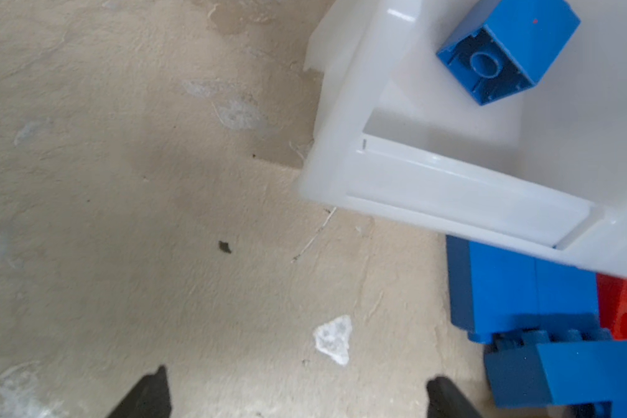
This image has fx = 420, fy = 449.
[request] If you push the blue lego at (499,53) sideways from its left side, as seen from the camera, does it move toward the gripper or away from the gripper?
[reply] away from the gripper
[request] After spinning the image a half circle, would the blue lego at (499,53) lie left or right of centre?
[reply] left
